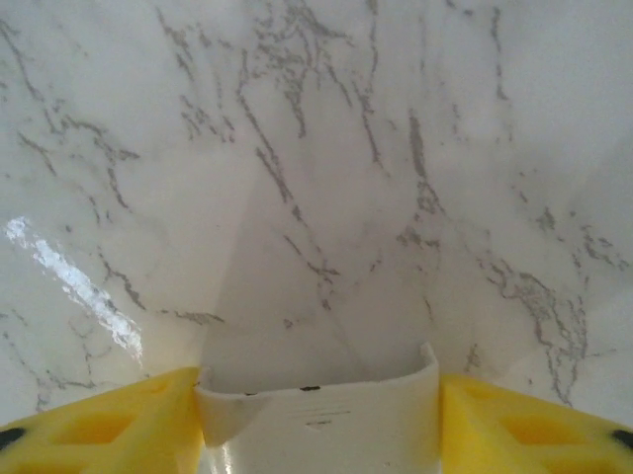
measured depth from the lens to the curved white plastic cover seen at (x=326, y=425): 3.1 inches
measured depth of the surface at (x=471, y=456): 2.7 inches
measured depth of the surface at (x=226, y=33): 2.9 inches
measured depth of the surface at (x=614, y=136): 3.1 inches
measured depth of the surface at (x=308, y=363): 3.6 inches
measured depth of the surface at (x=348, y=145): 3.1 inches
